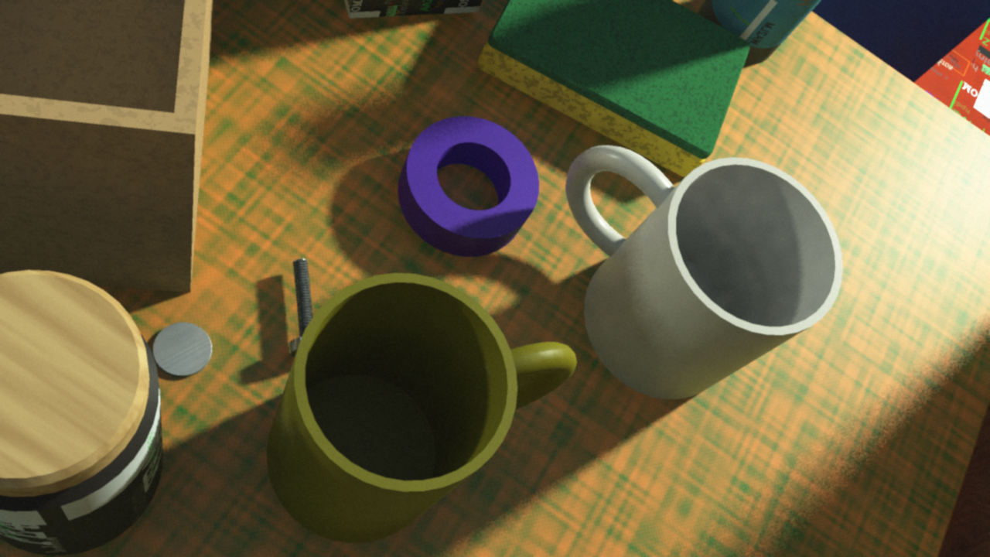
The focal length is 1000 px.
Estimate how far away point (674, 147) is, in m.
0.455
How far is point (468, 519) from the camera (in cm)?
38.1
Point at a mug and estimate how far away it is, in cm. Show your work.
Location: (727, 252)
Edges: (591, 279), (839, 242)
Span in the image = sqrt((839 - 591)**2 + (279 - 242)**2) = 251 px
True span ~ 10.1 cm
Depth = focal length * true span / span in the image = 1000 * 10.1 / 251 = 40.2 cm
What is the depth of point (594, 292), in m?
0.420
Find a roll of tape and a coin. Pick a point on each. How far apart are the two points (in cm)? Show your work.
Roll of tape: pixel (483, 155), depth ~ 43.1 cm
Coin: pixel (182, 350), depth ~ 37.3 cm
Difference in the image plane ~ 13.6 cm
Depth difference = 43.1 - 37.3 = 5.8 cm
Straight-line distance = sqrt(difference in the image plane**2 + depth difference**2) = sqrt(13.6**2 + 5.8**2) = 14.8 cm
